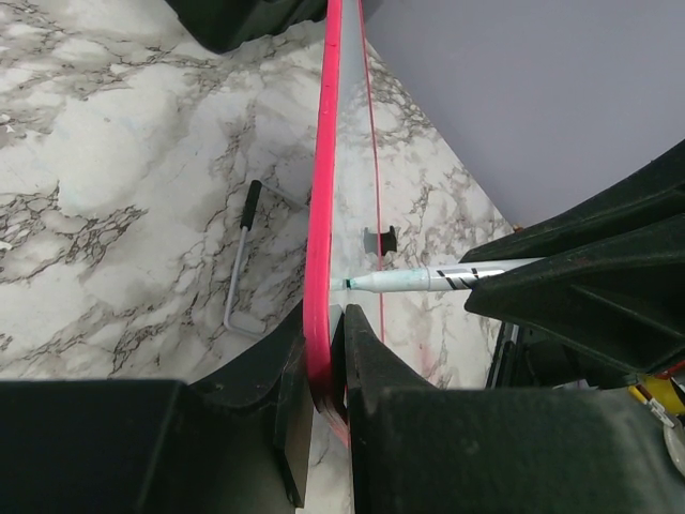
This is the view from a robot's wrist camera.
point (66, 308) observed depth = 25 centimeters
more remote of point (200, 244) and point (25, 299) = point (200, 244)
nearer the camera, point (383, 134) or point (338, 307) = point (338, 307)
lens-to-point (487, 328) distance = 57 centimeters
